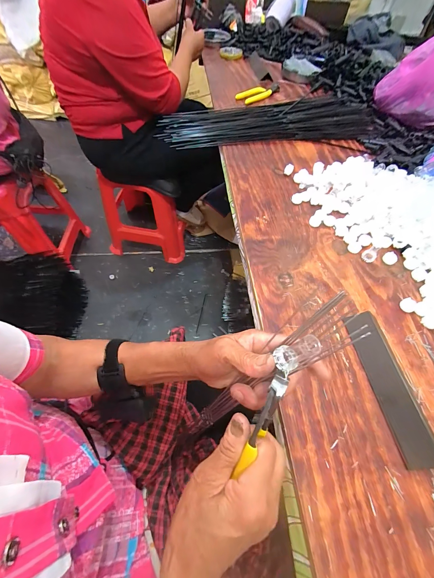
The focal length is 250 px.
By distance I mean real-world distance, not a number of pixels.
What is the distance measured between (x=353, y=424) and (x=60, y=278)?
107.6 centimetres

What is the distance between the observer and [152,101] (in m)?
0.723

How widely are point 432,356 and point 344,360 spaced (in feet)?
0.446

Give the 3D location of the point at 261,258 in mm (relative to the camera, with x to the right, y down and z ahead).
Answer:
(81, -56, 461)

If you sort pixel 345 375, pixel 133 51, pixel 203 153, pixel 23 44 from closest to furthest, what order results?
pixel 345 375
pixel 133 51
pixel 203 153
pixel 23 44

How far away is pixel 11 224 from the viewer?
3.076 feet

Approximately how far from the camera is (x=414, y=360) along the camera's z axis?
371 mm

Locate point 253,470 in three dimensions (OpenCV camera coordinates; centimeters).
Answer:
(3.1, 15.2, 21.3)

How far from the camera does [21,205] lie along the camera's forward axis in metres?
0.909

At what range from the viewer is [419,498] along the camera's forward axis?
0.287 m

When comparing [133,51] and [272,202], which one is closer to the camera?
[272,202]

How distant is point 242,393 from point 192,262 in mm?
1140

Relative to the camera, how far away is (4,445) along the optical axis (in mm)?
190

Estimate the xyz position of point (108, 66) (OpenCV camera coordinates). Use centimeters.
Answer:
(-26.8, -55.2, 63.1)

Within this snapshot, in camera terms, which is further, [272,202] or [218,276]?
[218,276]

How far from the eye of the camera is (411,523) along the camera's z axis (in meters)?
0.275

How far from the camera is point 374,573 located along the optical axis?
0.252 meters

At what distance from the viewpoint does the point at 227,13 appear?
1.049 meters

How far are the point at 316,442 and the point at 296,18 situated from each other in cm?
147.2

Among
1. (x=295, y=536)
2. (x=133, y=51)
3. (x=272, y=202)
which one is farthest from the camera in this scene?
(x=133, y=51)

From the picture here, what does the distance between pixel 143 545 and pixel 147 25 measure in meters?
1.016

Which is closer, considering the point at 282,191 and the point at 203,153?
the point at 282,191

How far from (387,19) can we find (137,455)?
174.1cm
